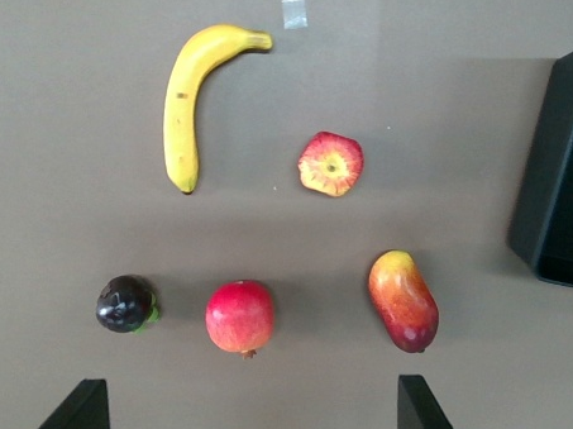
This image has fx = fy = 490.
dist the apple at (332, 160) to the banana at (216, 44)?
About 16.6 cm apart.
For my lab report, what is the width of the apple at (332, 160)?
Best guess: 6.1 cm.
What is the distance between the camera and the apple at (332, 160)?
Close to 49.2 cm.
